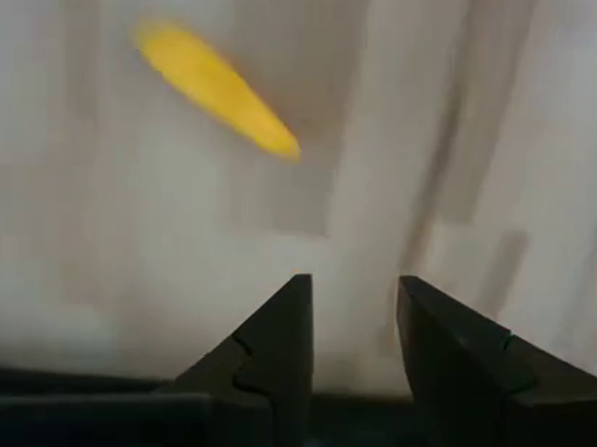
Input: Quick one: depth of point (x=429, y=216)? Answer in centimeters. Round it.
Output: Roughly 19 cm from the viewpoint.
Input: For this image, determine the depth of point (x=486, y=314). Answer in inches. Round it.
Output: Roughly 9 in from the viewpoint.
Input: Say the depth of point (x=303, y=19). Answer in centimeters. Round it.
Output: Roughly 16 cm.
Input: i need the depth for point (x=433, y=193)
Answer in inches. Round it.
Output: Maybe 7 in.
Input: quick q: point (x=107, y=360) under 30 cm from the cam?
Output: Yes.
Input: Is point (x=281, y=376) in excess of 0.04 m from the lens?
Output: Yes.
